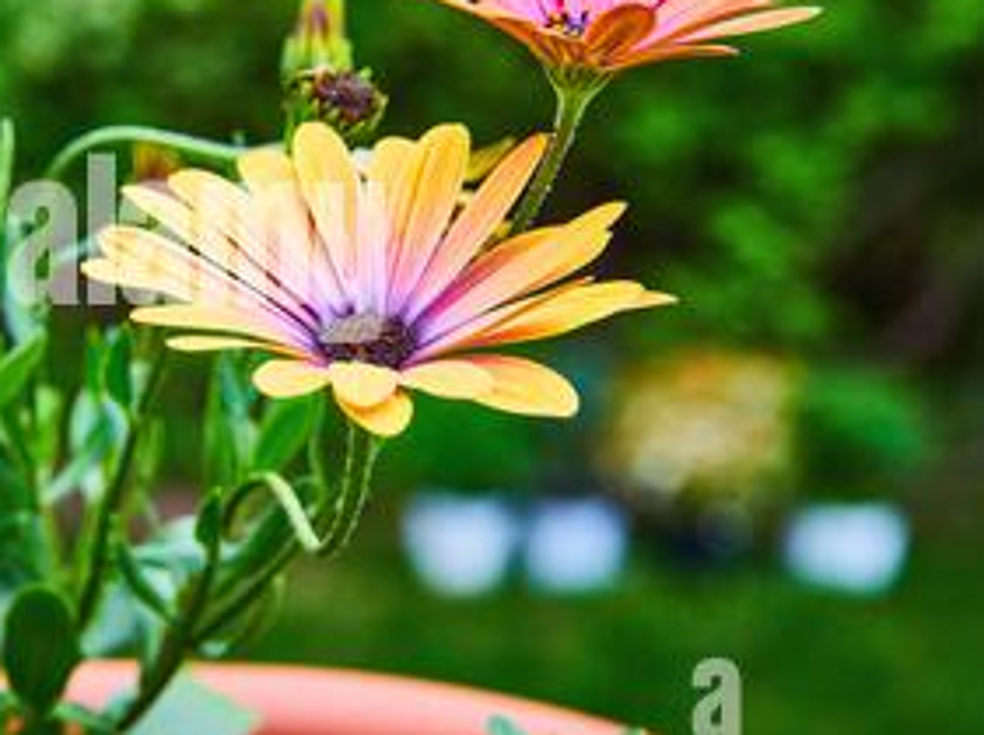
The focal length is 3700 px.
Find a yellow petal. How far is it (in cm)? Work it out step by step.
Position in the image: (565, 313)
Edge pixels: (467, 337), (670, 295)
Size in pixels = √((670 - 467)² + (337 - 295)²) = 207 px
True size ≈ 2.1 cm
Depth = focal length × true size / size in pixels = 3700 × 2.1 / 207 = 37.5 cm
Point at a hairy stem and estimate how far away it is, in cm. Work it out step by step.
Position in the image: (141, 138)
Edge pixels: (50, 162), (246, 148)
Size in pixels = √((246 - 50)² + (162 - 148)²) = 196 px
True size ≈ 2.4 cm
Depth = focal length × true size / size in pixels = 3700 × 2.4 / 196 = 45.3 cm
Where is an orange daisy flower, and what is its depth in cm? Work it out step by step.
Position in the image: (365, 271)
Edge pixels: (99, 243), (667, 299)
Size in pixels = √((667 - 99)² + (299 - 243)²) = 571 px
True size ≈ 6.1 cm
Depth = focal length × true size / size in pixels = 3700 × 6.1 / 571 = 39.5 cm
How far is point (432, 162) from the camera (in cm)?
40.2
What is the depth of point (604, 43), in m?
0.40
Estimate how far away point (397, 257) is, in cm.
40.2
